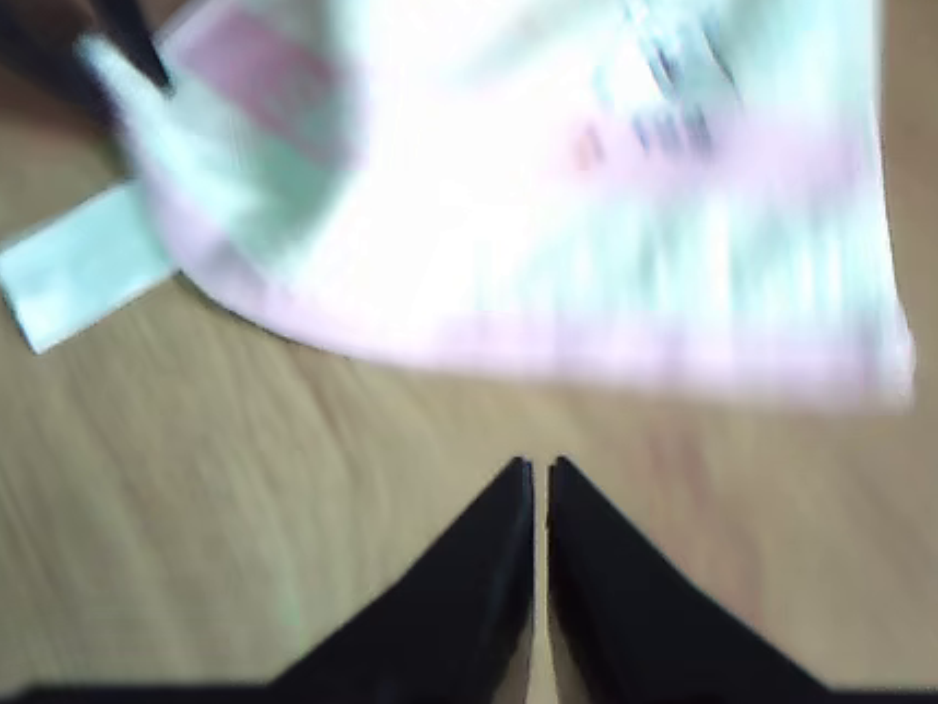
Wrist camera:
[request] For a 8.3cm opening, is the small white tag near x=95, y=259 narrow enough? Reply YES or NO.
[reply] YES
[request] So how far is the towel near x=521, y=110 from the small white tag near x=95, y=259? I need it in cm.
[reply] roughly 10.8cm
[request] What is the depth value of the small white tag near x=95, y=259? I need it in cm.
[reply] roughly 23.7cm
